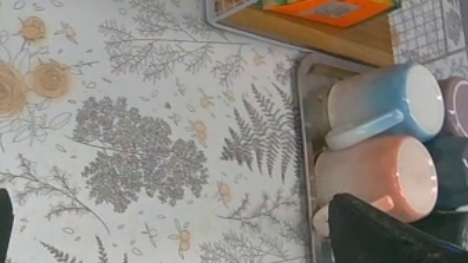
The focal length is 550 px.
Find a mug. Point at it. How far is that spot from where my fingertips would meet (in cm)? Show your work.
Where the fingertips would meet: pixel (168, 202), depth ≈ 14.9 cm
Mug: pixel (392, 100), depth ≈ 52.8 cm
Forward = object depth − fingertip depth = 52.8 − 14.9 = 37.9 cm
Right of the fingertips ≈ 21.5 cm
Down from the fingertips ≈ -5.3 cm
Total distance = √(forward² + right² + down²) = √(37.9² + 21.5² + (-5.3)²) = 43.9 cm
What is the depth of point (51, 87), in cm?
39.9
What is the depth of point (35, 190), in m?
0.377
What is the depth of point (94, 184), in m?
0.406
